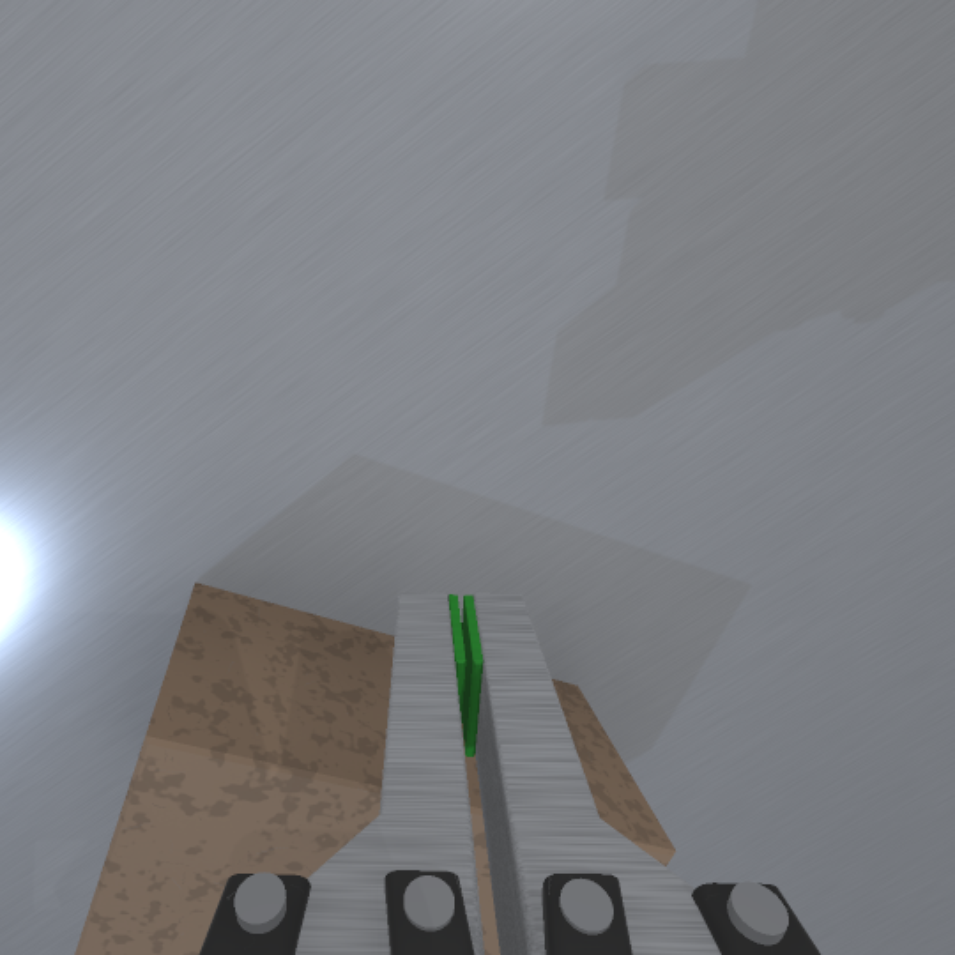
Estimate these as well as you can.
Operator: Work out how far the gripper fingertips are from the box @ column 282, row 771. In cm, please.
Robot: 3.8
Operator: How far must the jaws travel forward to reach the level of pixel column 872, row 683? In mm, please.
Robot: 61
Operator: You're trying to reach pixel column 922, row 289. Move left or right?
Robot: right
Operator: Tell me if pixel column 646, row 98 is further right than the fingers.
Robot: yes
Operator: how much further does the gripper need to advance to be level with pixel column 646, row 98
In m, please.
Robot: 0.069
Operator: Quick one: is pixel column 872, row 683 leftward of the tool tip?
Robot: no
